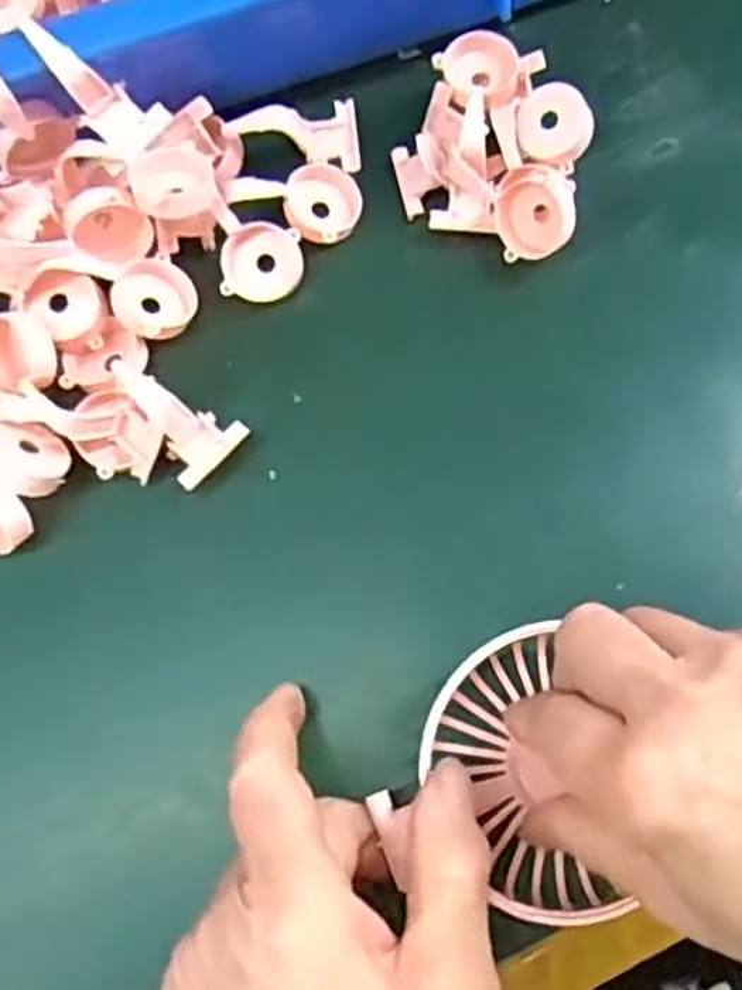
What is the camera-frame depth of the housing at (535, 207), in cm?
35.1
